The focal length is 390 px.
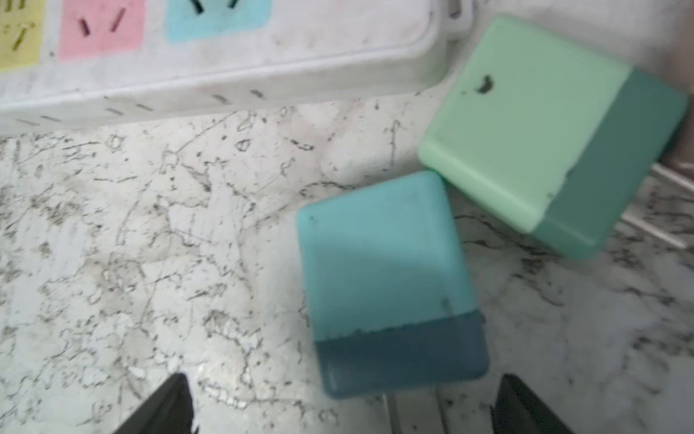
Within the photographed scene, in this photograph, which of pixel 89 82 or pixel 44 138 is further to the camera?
pixel 44 138

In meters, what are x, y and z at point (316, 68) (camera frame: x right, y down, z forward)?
(-0.008, -0.038, 0.103)

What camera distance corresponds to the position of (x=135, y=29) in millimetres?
118

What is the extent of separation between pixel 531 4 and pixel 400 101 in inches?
1.90

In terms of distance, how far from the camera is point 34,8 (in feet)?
0.432

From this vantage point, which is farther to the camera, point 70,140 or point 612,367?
point 70,140

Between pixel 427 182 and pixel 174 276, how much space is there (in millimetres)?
102

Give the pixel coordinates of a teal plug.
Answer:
[390,281]

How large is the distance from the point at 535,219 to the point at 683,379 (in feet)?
0.191

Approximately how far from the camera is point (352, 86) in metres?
0.115

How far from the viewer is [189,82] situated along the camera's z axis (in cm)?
11.3

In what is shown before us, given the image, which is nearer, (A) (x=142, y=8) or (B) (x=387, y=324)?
(B) (x=387, y=324)

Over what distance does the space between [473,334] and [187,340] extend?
4.00 inches

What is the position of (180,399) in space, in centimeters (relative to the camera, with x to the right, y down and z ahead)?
(-3.8, 3.8, 9.3)

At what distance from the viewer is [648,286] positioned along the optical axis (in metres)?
0.105

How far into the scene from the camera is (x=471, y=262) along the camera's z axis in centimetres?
11.8

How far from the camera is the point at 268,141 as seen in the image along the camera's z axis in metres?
0.139

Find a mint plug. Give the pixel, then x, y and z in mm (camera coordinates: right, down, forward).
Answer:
[542, 128], at (45, -19, 89)

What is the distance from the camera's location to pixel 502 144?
0.301ft
